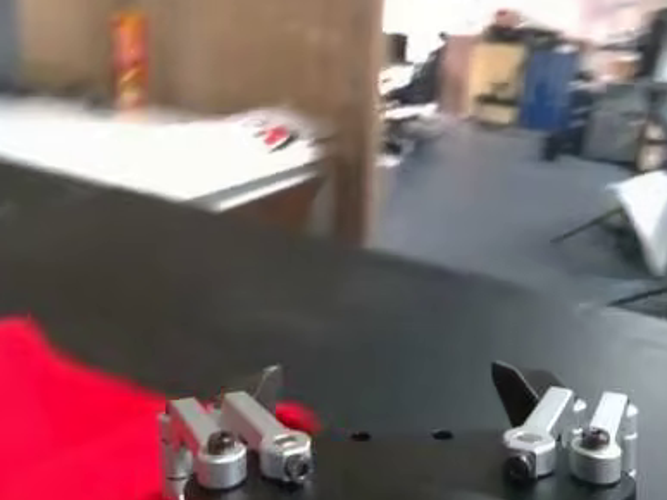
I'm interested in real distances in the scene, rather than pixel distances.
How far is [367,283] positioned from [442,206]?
10.951 feet

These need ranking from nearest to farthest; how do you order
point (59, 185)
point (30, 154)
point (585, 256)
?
1. point (59, 185)
2. point (30, 154)
3. point (585, 256)

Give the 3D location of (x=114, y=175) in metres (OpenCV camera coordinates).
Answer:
(-0.301, -0.104, 0.796)

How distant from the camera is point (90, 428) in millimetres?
288

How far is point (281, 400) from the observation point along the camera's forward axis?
0.339 metres

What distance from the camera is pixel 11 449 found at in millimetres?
268

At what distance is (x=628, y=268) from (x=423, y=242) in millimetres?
1070

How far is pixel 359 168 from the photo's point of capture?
108.2cm

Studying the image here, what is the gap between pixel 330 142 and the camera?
1149mm

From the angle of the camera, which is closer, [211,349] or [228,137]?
[211,349]

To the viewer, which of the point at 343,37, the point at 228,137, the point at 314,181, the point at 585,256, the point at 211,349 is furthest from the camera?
the point at 585,256

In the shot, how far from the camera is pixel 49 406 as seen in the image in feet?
0.971

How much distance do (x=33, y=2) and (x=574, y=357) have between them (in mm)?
1833

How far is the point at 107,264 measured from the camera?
497 millimetres

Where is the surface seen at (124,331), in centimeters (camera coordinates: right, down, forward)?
(-14.3, 5.6, 39.7)

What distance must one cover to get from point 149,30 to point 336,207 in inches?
28.41

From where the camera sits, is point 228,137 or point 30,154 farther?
point 228,137

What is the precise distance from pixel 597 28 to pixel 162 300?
22.437 feet

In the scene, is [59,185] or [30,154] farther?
[30,154]

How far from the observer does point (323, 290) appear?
0.480 metres

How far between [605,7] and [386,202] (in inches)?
162.59

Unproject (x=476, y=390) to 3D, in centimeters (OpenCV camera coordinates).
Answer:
(9.1, 8.9, 35.8)

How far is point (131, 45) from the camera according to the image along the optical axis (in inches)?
52.39
